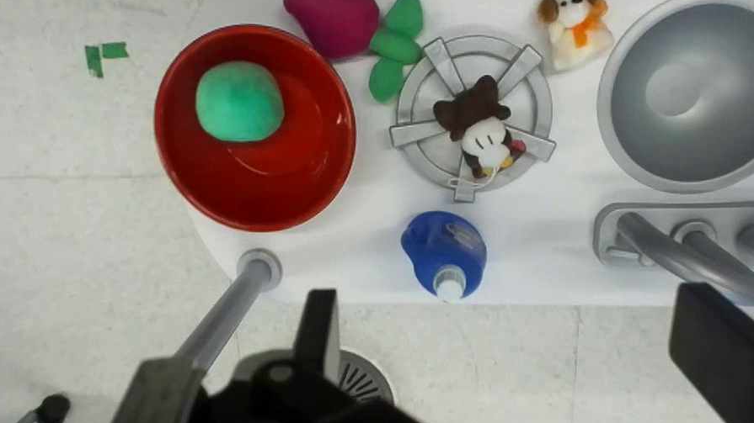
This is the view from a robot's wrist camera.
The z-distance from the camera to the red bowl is 54 centimeters.
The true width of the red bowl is 16 centimeters.
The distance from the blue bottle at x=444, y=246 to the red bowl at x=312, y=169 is 14 centimeters.
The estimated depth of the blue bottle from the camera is 50 centimeters.
